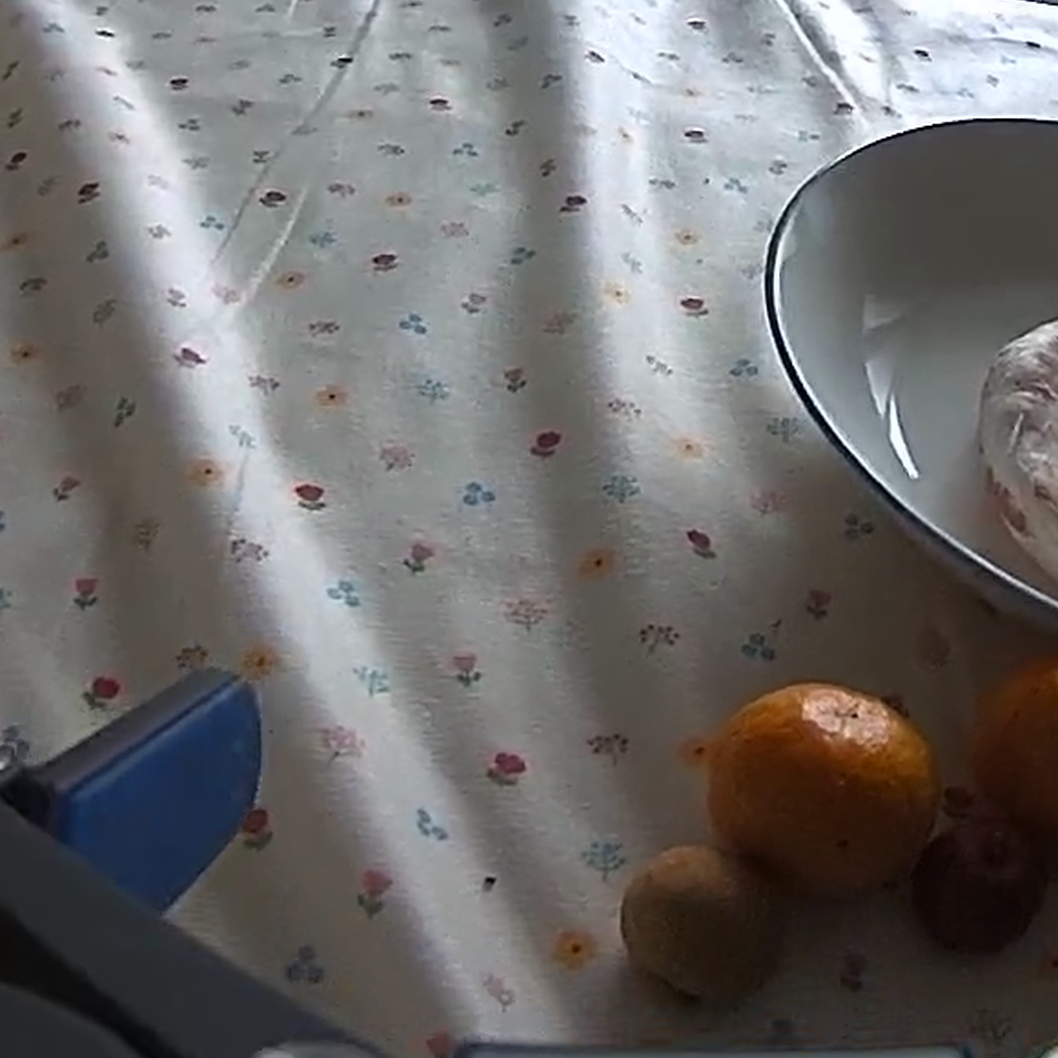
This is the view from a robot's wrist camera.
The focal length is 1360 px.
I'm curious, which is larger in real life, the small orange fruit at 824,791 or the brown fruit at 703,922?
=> The small orange fruit.
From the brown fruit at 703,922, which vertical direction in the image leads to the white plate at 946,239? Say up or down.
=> Up.
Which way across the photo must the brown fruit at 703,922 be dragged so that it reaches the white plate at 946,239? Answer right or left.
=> Right.
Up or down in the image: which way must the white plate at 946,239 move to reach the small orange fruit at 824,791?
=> Down.
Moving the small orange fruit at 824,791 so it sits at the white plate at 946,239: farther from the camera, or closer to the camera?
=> Farther.
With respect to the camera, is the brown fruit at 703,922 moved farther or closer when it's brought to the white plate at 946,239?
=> Farther.
